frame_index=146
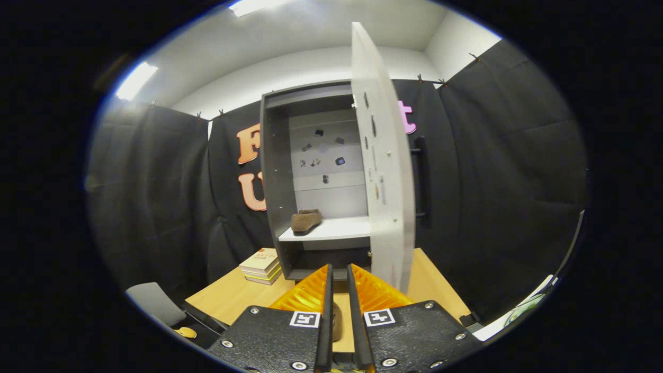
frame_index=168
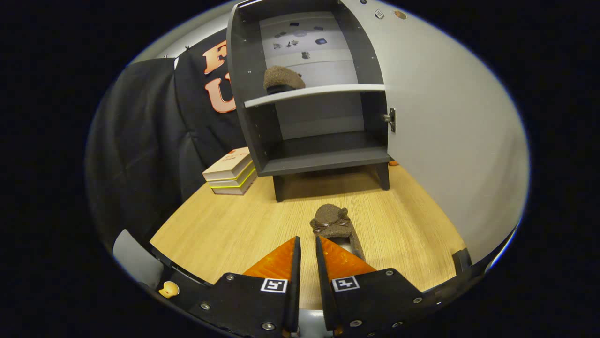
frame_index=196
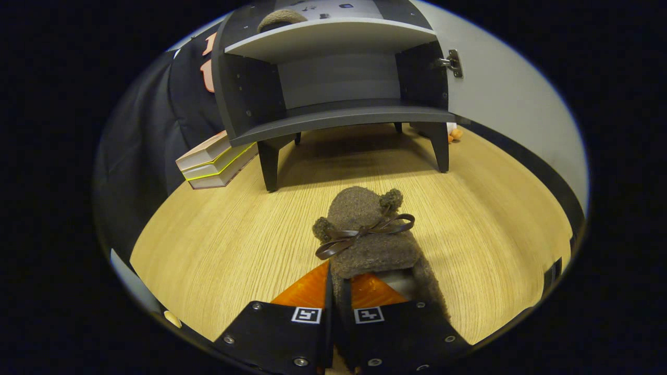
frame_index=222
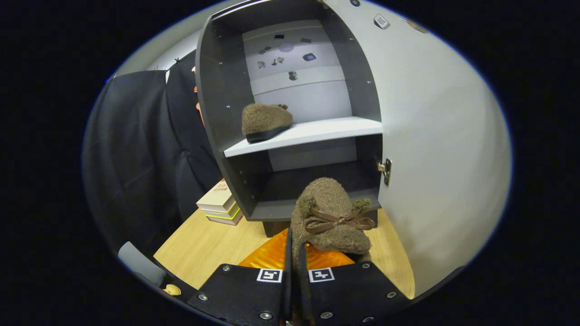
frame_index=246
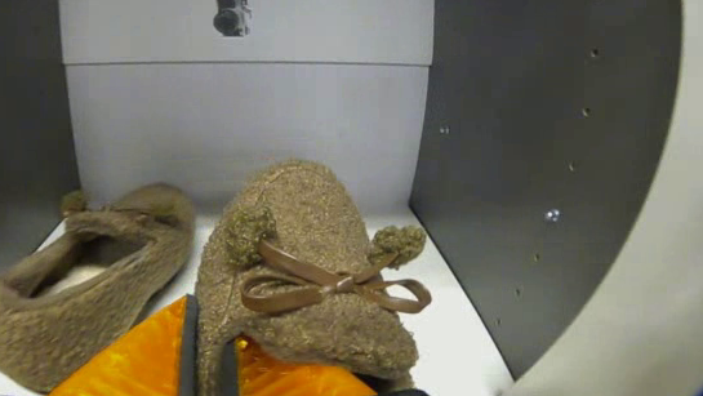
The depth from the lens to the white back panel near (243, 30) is 0.31 m.
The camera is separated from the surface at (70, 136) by 0.32 m.
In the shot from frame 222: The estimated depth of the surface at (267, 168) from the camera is 0.50 m.
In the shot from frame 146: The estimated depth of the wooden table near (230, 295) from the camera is 0.52 m.
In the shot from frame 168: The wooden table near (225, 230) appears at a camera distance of 0.35 m.
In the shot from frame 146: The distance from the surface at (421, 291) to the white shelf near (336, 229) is 0.43 m.
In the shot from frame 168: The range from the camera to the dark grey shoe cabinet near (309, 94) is 0.26 m.
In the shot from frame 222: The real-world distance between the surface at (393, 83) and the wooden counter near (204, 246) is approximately 0.68 m.
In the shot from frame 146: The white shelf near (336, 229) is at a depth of 0.58 m.
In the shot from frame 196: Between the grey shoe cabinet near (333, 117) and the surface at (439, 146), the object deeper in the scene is the surface at (439, 146).
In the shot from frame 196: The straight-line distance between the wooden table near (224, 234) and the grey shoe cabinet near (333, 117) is 0.24 m.
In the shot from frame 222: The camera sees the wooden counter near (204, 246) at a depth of 0.37 m.
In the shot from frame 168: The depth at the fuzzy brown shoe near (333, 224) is 0.24 m.
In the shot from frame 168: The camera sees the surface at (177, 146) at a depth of 0.72 m.
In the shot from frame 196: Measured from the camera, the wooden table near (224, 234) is 0.21 m away.
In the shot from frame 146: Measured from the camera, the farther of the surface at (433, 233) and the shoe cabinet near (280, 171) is the surface at (433, 233).
